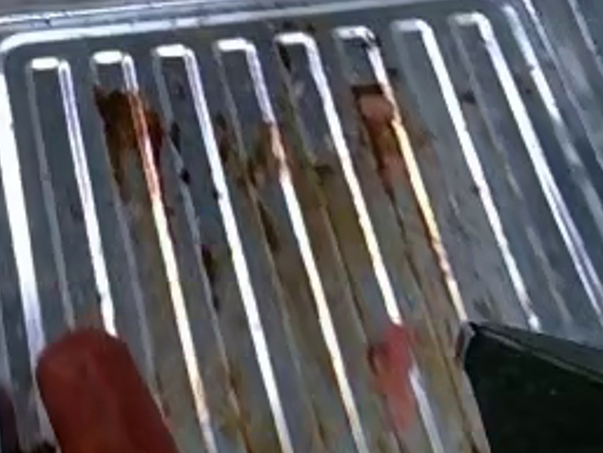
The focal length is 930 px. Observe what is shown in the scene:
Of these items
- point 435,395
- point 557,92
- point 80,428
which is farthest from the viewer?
point 557,92

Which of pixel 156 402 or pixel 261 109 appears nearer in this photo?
pixel 156 402

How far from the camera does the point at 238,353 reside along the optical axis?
0.532 ft

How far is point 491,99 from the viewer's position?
202mm

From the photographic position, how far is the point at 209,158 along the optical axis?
0.593 ft

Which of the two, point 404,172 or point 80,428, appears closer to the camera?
point 80,428

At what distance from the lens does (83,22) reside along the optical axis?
187 millimetres

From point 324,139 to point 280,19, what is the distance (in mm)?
30

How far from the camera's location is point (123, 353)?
14.7 centimetres

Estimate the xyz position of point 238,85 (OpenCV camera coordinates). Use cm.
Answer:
(-1.3, -2.8, 19.0)

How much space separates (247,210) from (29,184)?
41mm

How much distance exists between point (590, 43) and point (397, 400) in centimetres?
8.7

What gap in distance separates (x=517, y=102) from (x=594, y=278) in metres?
0.041

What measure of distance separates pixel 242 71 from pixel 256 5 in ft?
0.056

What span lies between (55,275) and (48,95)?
40 mm

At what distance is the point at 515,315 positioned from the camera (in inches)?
7.02

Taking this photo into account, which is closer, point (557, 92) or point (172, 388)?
point (172, 388)

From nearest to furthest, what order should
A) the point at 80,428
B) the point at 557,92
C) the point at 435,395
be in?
1. the point at 80,428
2. the point at 435,395
3. the point at 557,92

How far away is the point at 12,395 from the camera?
0.146 meters

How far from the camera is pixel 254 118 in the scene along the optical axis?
18.7 cm

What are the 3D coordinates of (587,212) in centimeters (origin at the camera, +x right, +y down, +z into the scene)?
(5.3, -0.2, 19.1)

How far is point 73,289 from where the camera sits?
0.523ft

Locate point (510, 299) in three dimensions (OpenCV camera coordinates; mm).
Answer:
(37, 14, 180)
